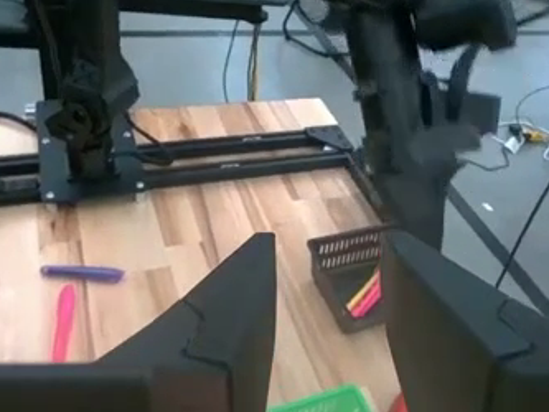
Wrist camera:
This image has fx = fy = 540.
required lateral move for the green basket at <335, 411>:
Right
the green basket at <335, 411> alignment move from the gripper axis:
Right by 39 millimeters, then down by 328 millimeters
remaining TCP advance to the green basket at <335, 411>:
279 millimeters
